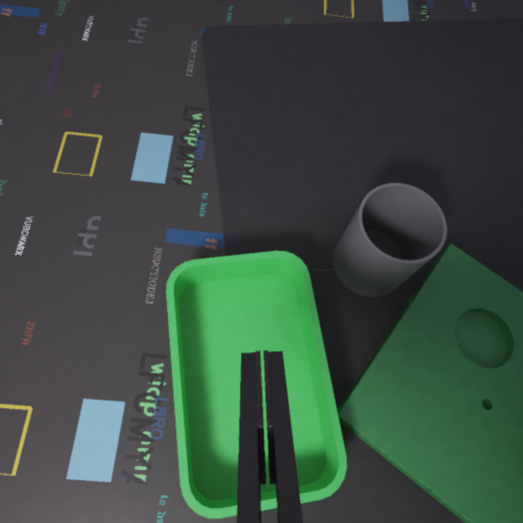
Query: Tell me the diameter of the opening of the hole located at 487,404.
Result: Approximately 0.006m
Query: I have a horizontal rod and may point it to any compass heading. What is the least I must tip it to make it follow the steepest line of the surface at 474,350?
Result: Approximately 0 deg
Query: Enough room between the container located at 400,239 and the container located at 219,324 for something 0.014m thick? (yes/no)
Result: Yes
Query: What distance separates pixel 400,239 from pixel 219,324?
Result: Approximately 0.125m
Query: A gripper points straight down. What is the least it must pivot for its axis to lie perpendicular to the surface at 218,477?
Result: Approximately 0 deg
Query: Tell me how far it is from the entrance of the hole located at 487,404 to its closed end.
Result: Approximately 0.005m
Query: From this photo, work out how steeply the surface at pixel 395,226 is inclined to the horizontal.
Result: Approximately 90 deg
